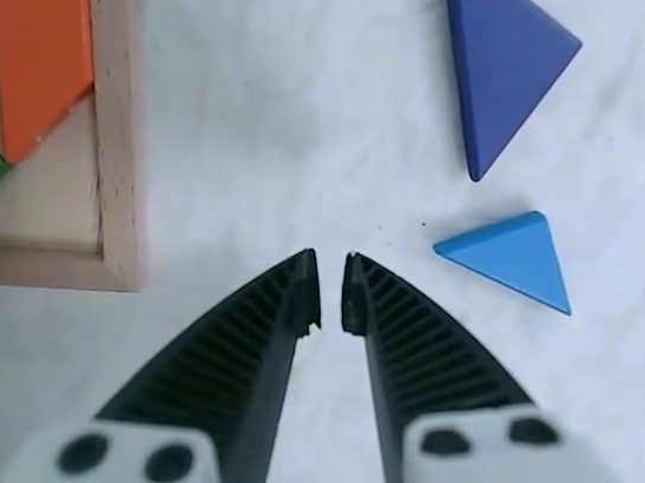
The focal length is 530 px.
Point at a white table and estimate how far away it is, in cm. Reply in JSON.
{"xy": [260, 94], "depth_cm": 15.6}
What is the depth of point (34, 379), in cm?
17.5
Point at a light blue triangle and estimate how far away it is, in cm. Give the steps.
Pixel: (512, 259)
Edge pixels: (500, 283), (534, 211)
Size in pixels = sqrt((534 - 500)**2 + (283 - 211)**2) = 80 px
Actual size ~ 2.4 cm
Depth = focal length * actual size / size in pixels = 530 * 2.4 / 80 = 15.9 cm
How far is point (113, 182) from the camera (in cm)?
15.3
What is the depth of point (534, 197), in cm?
16.4
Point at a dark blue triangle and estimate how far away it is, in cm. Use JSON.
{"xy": [500, 48], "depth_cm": 14.8}
